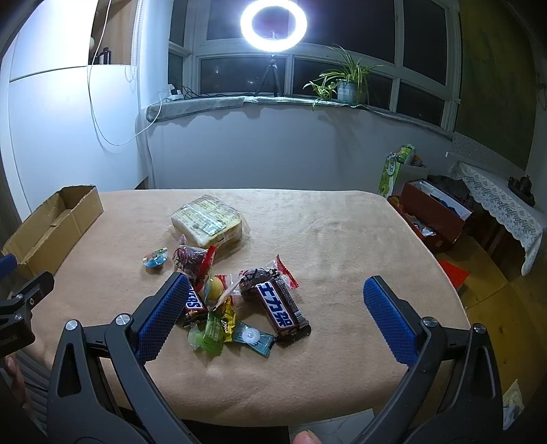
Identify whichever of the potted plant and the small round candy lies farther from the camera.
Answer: The potted plant
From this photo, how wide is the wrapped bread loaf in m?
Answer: About 0.090 meters
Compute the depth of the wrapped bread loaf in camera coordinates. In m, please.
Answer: About 0.307 meters
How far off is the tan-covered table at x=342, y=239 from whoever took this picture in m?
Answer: About 0.338 meters
